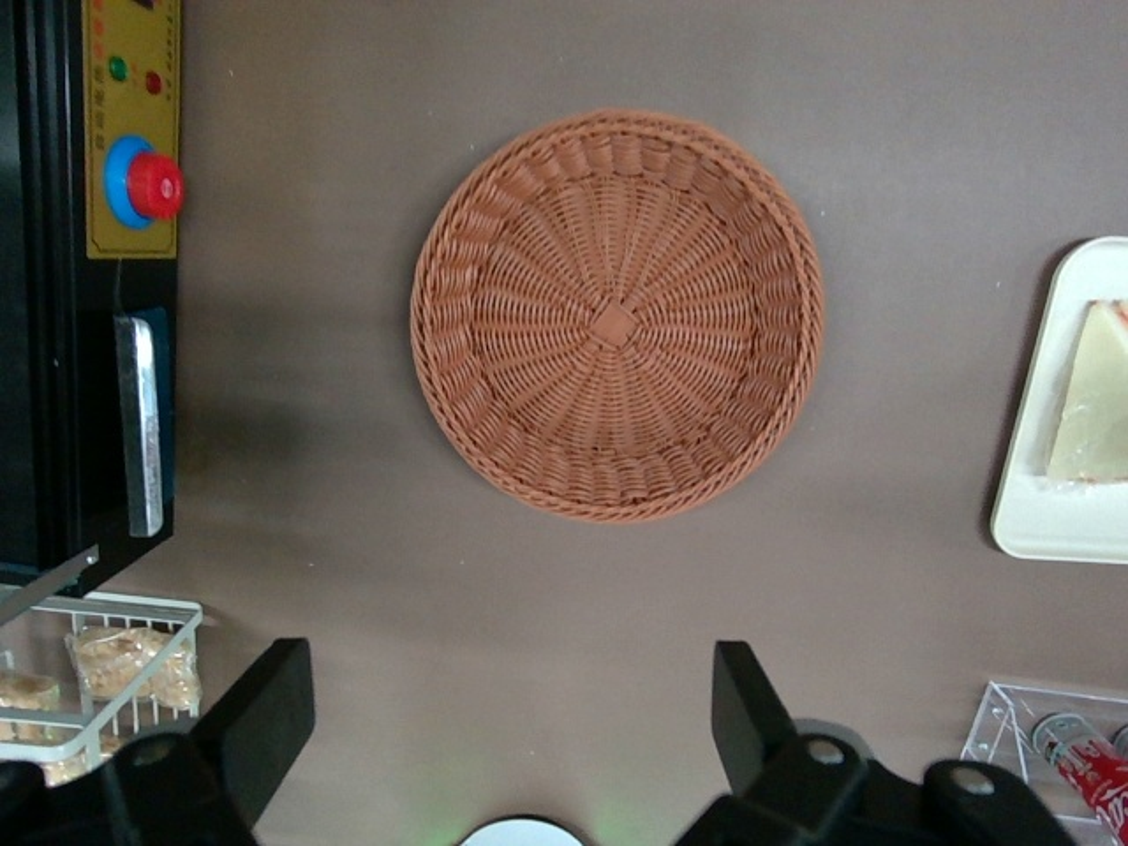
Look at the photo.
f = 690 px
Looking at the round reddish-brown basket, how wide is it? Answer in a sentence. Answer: It measures about 294 millimetres.
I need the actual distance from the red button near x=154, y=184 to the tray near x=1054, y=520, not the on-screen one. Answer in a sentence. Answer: That's roughly 738 millimetres.
